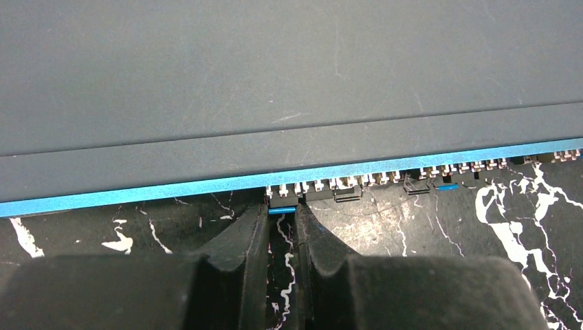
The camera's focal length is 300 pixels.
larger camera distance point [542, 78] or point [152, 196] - Point [542, 78].
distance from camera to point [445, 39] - 4.7 inches.
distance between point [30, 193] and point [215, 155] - 2.5 inches.
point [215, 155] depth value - 4.2 inches.
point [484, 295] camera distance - 1.2 inches.
